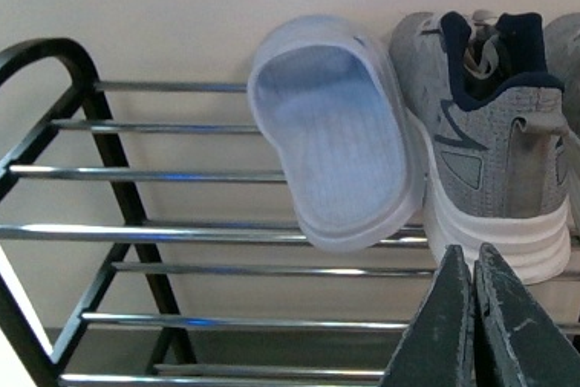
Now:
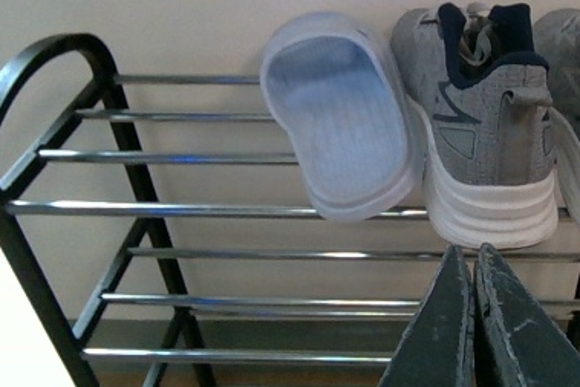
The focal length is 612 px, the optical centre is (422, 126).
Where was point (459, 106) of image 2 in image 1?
[464, 129]
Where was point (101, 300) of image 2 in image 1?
[82, 320]
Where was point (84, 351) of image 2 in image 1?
[62, 376]
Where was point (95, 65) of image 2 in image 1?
[74, 70]
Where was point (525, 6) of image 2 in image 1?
[537, 16]
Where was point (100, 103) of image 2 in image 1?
[79, 112]
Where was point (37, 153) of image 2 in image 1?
[7, 169]
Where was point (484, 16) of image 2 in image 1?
[491, 24]
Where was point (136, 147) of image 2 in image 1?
[120, 161]
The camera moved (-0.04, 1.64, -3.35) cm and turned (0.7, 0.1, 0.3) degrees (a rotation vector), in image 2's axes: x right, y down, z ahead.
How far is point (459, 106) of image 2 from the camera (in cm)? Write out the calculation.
Match in image 1: (464, 129)
Lens distortion: small
Corrected for the turn = (464, 129) rotated by (-0.7, -0.1, -0.3) degrees = (463, 136)
Disparity in y = 136 - 106 = 30 px
Pixels from centre = 136 - 126 = 10 px
Depth = (focal length × move down - pixels from centre × move ahead) / disparity = (612 × 1.64 - 10 × (-3.35)) / 30 = (1003.68 - (-33.5)) / 30 = 1037.18 / 30 = 34.6 cm
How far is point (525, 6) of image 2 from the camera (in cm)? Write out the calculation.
Match in image 1: (537, 16)
Lens distortion: small
Corrected for the turn = (537, 16) rotated by (-0.7, -0.1, -0.3) degrees = (535, 23)
Disparity in y = 23 - 6 = 17 px
Pixels from centre = 23 - 126 = -103 px
Depth = (focal length × move down - pixels from centre × move ahead) / disparity = (612 × 1.64 - (-103) × (-3.35)) / 17 = (1003.68 - 345.05) / 17 = 658.63 / 17 = 38.7 cm
